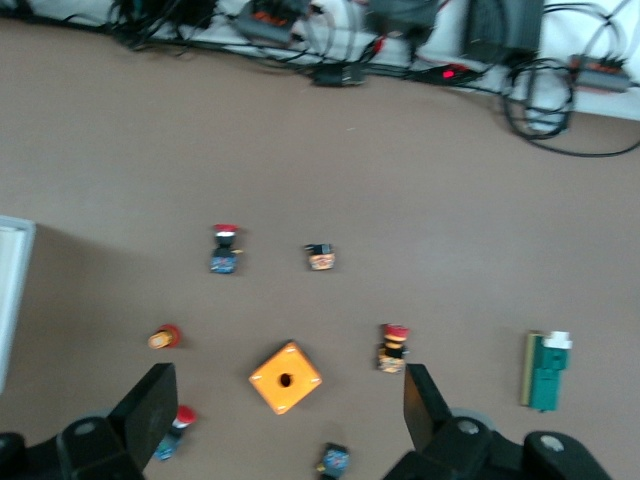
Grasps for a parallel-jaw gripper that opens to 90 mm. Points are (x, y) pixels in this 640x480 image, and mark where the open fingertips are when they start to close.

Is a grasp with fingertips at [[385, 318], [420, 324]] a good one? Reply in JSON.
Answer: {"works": false, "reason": "slips"}

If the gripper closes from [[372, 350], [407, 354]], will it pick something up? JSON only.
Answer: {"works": true}

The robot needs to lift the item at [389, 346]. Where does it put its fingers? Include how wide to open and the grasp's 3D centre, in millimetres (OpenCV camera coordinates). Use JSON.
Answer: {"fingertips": [[374, 343], [407, 350]], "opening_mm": 56, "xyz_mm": [114, 170, 644]}

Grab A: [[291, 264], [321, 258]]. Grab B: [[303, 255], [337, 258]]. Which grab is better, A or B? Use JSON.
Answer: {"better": "B", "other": "finger_hits_object"}

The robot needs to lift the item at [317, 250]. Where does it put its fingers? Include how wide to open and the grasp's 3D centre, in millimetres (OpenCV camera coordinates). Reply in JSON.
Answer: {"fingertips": [[304, 257], [337, 255]], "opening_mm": 56, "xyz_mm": [-3, 20, 647]}

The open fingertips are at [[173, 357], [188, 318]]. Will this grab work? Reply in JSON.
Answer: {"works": false, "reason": "slips"}

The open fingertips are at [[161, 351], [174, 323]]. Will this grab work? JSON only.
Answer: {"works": true}

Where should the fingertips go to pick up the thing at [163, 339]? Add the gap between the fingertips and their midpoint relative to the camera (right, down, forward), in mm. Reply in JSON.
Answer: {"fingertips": [[160, 323], [173, 350]], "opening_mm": 49, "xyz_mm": [-250, 149, 620]}

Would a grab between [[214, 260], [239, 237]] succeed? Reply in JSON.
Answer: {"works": false, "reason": "finger_hits_object"}

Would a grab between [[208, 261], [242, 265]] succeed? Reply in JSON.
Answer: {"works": true}

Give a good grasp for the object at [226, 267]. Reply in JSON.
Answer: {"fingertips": [[210, 248], [243, 249]]}

